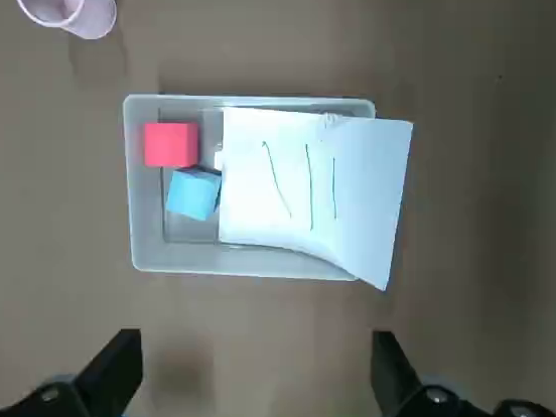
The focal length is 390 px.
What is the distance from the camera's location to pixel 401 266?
634 millimetres

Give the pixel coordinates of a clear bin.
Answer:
(148, 255)

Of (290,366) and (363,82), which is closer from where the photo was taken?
(363,82)

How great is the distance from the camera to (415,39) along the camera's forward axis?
1.835ft

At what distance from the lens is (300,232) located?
0.628 meters

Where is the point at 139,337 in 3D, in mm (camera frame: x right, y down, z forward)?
(-52, 49, 148)

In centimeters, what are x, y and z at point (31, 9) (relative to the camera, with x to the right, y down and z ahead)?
(-31.7, -25.6, 50.0)

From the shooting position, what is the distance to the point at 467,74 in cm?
56.5

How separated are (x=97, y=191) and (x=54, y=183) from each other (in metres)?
0.072

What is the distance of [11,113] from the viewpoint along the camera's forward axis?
0.616 meters

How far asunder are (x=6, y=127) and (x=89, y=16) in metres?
0.245

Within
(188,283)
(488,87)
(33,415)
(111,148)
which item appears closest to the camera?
(33,415)

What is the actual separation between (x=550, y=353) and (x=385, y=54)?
0.566 m

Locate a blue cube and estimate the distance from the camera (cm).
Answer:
(192, 193), 56.3 cm

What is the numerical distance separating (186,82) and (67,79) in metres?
0.186

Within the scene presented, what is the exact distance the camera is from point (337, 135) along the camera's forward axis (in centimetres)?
58.4

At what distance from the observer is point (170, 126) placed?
54.2 cm

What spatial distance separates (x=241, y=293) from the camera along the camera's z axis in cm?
66.0

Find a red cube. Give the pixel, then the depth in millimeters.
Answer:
[171,144], 547 millimeters
